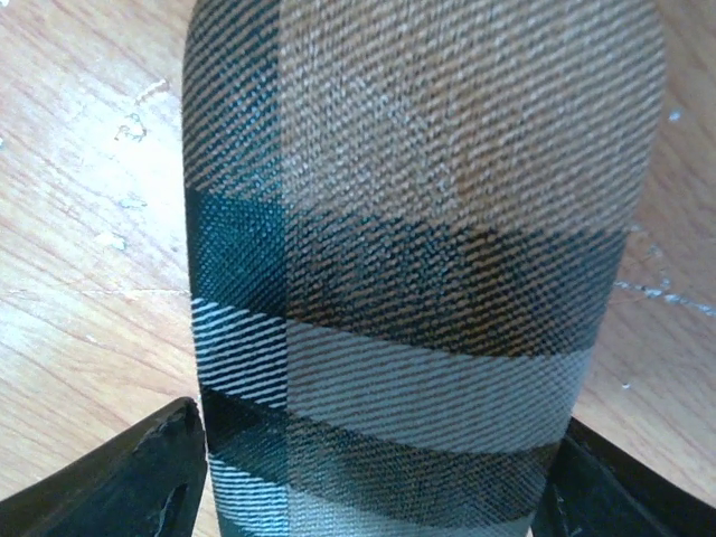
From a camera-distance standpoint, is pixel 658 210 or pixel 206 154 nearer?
pixel 206 154

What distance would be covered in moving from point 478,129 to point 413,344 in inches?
1.21

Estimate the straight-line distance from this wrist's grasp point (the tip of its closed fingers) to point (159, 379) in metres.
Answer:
0.058

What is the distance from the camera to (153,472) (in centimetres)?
7.5

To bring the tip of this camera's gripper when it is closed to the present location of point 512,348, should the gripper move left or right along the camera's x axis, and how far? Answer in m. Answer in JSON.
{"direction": "right", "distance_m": 0.021}

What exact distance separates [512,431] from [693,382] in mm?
59

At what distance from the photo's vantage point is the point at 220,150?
0.061 metres

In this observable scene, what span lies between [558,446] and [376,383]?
0.127ft

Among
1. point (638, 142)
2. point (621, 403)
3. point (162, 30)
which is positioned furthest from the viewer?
point (621, 403)

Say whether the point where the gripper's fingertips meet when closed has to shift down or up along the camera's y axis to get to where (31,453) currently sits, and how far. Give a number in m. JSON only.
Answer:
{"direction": "down", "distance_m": 0.026}

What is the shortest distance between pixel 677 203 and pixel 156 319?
0.379ft

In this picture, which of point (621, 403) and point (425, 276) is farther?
point (621, 403)

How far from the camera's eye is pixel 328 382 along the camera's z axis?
0.068m

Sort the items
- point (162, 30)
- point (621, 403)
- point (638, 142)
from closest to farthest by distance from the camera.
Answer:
point (638, 142), point (162, 30), point (621, 403)

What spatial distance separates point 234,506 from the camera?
0.277ft

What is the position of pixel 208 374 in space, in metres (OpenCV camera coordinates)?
(-0.025, 0.018, 0.074)

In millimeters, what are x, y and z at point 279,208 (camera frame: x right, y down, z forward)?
(-11, -8, 61)

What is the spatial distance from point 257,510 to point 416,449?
0.117ft

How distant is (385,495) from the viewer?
0.075 meters

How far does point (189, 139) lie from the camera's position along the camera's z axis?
0.063 meters

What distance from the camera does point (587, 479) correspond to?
0.070 metres

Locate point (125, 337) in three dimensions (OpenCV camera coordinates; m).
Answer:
(-0.059, 0.018, 0.111)

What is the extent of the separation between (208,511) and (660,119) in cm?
15.9

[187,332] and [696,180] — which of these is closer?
[696,180]

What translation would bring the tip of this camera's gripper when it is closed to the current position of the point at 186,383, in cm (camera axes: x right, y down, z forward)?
(-4.7, -0.2, 2.0)

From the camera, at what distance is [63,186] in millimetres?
94

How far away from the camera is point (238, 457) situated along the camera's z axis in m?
0.079
